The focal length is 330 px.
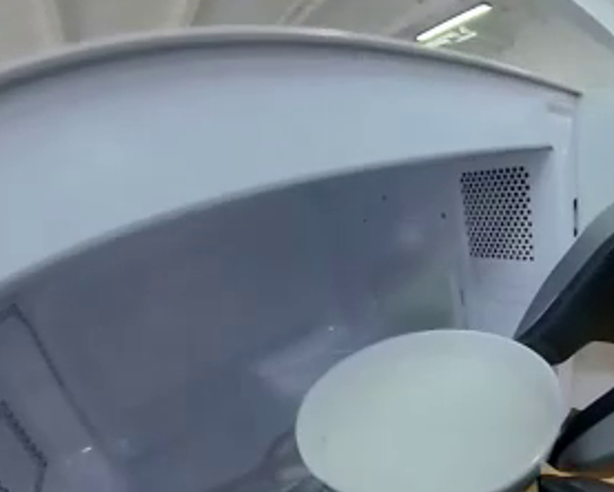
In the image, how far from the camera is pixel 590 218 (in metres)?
0.159

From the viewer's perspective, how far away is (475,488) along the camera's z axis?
0.061 metres

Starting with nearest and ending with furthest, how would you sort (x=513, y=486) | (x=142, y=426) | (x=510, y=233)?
(x=513, y=486), (x=510, y=233), (x=142, y=426)

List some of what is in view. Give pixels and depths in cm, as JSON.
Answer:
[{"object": "bowl", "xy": [428, 422], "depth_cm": 9.0}]

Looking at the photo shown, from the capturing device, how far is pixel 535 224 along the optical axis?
16.0 centimetres

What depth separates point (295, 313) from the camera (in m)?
0.381

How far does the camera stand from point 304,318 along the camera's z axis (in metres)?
0.385

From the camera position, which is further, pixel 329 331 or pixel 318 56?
pixel 329 331

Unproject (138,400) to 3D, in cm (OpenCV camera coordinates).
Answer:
(-16.5, 13.2, 29.8)

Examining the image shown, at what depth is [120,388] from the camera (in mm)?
289

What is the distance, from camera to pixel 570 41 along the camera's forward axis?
3157 mm

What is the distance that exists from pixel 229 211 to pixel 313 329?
0.157 m

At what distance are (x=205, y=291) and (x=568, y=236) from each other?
31.2 cm

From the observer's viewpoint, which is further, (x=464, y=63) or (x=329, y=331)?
(x=329, y=331)

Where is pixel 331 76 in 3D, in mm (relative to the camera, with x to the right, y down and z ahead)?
(4, -41, 81)

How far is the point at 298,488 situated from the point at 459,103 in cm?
12.7

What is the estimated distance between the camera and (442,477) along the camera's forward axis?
69 mm

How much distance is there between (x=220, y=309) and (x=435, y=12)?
486.8cm
